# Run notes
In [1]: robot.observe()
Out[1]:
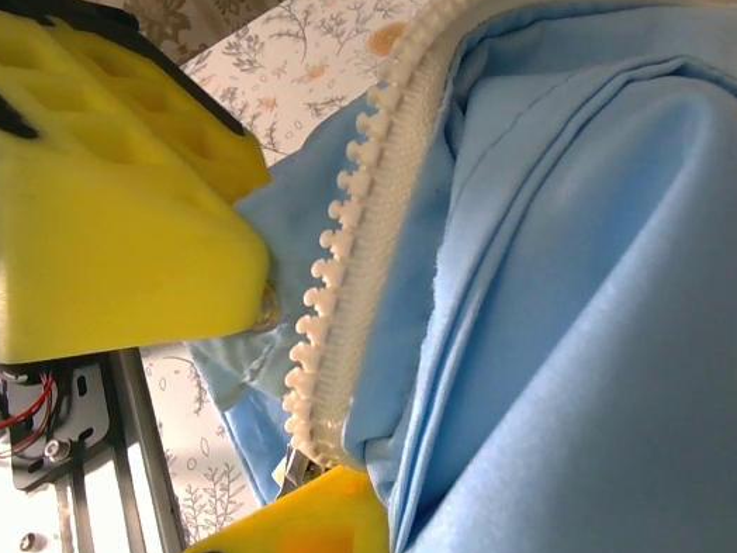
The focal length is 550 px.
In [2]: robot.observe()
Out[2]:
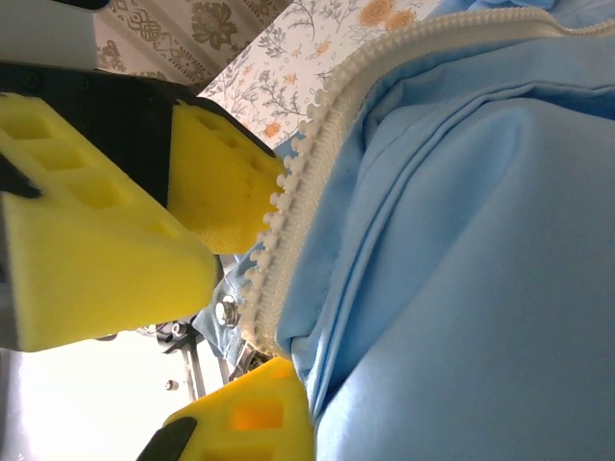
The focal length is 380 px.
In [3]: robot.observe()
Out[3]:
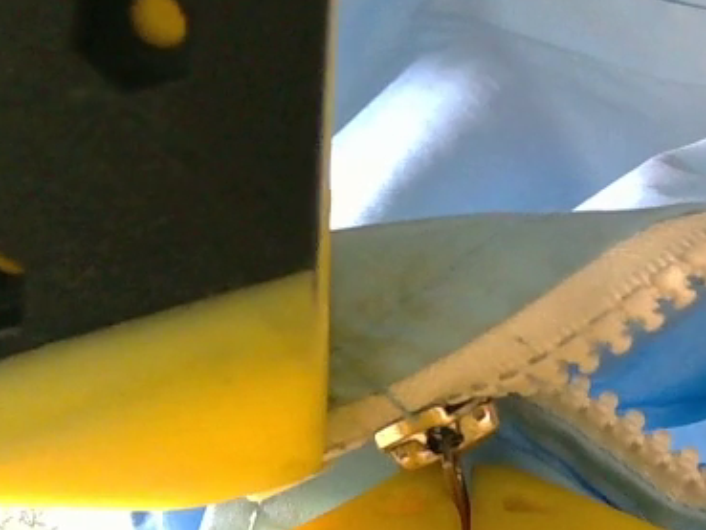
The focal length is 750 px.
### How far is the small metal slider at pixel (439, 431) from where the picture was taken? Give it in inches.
Approximately 3.2 inches

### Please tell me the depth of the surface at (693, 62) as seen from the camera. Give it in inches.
Approximately 9.1 inches

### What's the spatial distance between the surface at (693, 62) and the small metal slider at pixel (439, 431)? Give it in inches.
Approximately 7.9 inches

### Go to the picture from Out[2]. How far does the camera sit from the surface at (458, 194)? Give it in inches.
Approximately 2.5 inches

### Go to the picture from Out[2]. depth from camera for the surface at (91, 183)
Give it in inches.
Approximately 3.1 inches

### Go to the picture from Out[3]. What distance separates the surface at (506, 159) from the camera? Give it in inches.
Approximately 8.6 inches

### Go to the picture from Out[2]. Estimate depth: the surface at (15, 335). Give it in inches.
Approximately 2.9 inches

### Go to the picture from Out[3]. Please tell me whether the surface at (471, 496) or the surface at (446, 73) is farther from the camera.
The surface at (446, 73)

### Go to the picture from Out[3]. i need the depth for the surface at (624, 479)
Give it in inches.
Approximately 3.6 inches

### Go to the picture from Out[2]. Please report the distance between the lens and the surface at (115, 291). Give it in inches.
Approximately 2.9 inches

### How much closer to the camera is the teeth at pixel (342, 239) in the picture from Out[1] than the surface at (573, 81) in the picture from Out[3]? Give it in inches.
5.9 inches

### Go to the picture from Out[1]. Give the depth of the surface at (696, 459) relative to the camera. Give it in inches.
Approximately 2.2 inches

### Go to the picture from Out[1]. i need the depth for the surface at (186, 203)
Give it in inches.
Approximately 3.1 inches

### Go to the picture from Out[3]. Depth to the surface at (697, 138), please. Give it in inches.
Approximately 8.9 inches

